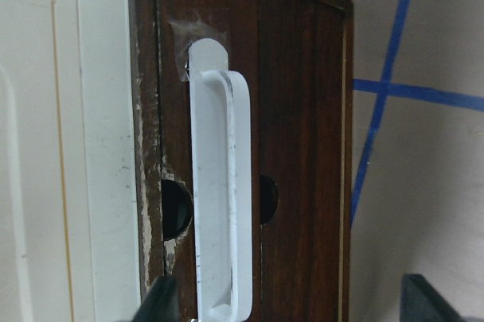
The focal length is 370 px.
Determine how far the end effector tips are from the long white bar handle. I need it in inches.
4.0 in from the fingertips.
